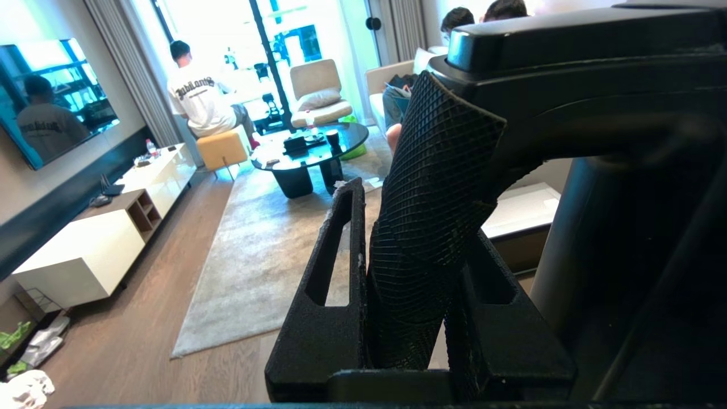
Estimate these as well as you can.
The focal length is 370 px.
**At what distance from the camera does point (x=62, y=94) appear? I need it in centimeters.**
roughly 293.4 centimeters

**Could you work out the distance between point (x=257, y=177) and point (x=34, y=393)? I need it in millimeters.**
roughly 2441 millimeters

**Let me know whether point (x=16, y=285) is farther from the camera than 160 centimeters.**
yes

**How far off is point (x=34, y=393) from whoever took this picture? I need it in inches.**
roughly 69.3 inches

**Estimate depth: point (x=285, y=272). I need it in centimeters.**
roughly 224.1 centimeters

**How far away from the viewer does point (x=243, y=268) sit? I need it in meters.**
roughly 2.388 meters

